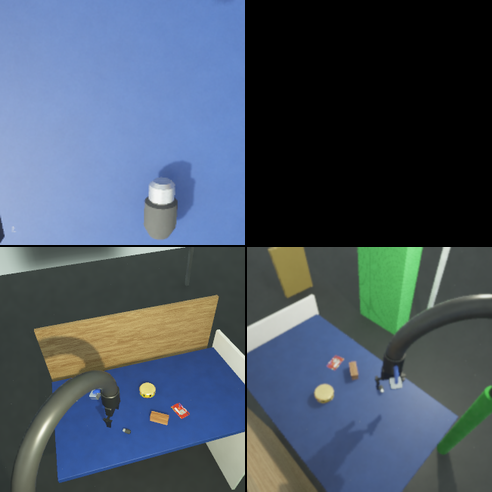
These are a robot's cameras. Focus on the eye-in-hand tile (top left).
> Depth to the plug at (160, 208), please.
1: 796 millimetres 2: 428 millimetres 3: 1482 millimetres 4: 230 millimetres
4
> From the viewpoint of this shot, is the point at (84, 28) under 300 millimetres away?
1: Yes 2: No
1
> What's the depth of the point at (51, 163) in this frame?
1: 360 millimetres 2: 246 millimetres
2
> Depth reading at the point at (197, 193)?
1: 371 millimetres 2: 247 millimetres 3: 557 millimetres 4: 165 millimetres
2
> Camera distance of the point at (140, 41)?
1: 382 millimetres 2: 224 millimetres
2
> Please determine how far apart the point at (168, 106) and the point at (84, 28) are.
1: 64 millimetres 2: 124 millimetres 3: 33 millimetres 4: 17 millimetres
1
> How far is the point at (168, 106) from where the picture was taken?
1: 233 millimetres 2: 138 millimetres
1
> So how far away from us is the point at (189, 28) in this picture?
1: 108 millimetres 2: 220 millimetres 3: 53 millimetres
2
